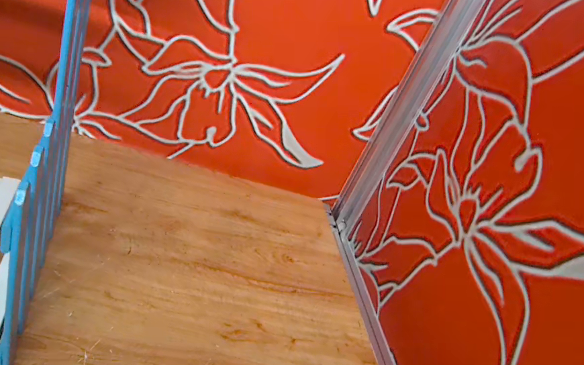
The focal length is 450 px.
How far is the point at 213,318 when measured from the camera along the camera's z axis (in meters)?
0.47

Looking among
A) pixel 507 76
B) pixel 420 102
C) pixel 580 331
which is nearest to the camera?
pixel 580 331

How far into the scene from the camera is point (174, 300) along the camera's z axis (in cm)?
46.1

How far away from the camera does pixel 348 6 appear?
613 millimetres

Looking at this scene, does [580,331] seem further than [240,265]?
No

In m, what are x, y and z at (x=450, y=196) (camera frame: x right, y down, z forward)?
(0.191, 0.016, 0.585)

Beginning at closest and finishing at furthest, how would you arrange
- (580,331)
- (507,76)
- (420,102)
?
(580,331) < (507,76) < (420,102)

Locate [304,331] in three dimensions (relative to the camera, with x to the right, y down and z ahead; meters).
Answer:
(0.010, 0.154, 0.509)

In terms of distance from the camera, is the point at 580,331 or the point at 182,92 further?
the point at 182,92

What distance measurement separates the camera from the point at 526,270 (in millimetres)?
466

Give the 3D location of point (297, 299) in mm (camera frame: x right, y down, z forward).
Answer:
(2, 130, 542)

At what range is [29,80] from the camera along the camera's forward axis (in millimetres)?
591

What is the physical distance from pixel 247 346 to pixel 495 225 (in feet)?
0.95

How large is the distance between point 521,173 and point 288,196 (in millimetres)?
329

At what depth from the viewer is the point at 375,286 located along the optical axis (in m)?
0.69

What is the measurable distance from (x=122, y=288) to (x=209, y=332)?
0.10 meters

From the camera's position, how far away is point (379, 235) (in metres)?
0.71

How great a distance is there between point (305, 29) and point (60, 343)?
46.4 cm

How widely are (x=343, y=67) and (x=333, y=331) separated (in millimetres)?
340

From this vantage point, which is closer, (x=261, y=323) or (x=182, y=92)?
(x=261, y=323)

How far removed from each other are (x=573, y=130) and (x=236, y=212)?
0.39 meters

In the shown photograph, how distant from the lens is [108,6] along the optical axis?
1.839 ft

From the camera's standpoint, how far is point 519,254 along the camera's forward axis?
0.48 metres
